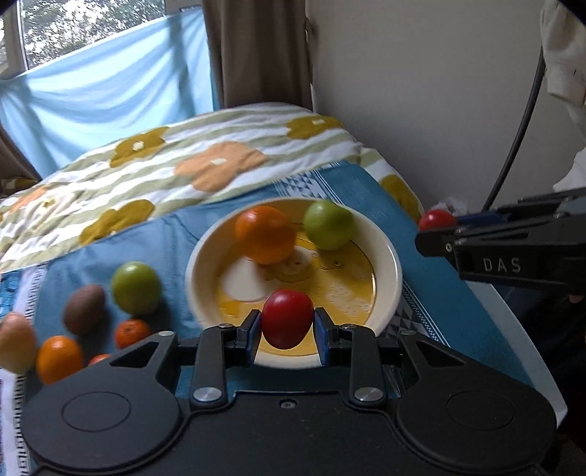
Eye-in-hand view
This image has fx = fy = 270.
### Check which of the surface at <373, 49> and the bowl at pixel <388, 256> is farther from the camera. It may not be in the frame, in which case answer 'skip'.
The surface at <373, 49>

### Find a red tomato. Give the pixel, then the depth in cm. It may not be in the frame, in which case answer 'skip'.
<286, 319>, 13.5 cm

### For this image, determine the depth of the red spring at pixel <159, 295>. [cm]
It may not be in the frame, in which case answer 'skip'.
skip

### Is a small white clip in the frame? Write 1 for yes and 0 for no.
0

